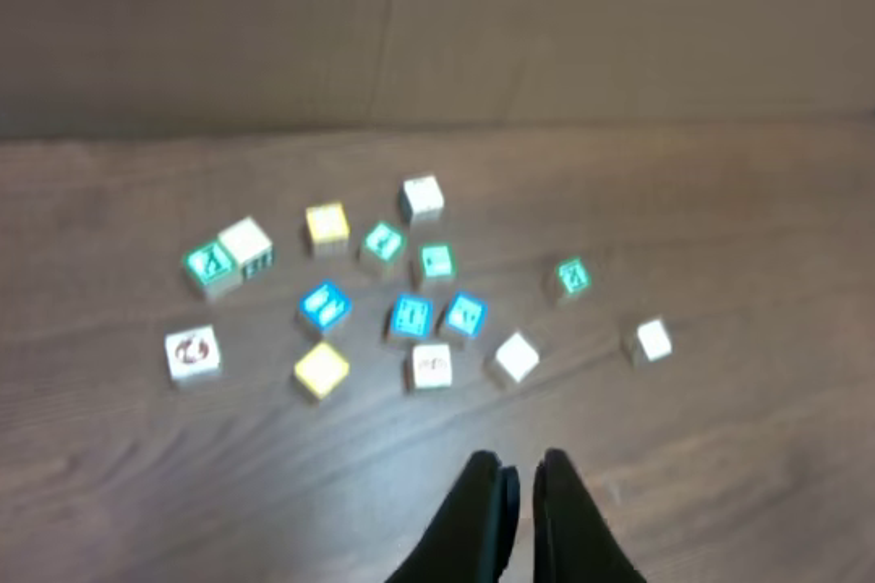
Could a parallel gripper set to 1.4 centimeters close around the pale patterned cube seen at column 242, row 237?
Nope

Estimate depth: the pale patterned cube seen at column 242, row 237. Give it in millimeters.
414 millimeters

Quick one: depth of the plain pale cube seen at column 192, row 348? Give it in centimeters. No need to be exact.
37 centimeters

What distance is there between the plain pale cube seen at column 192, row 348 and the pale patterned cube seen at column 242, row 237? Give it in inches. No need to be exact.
4 inches

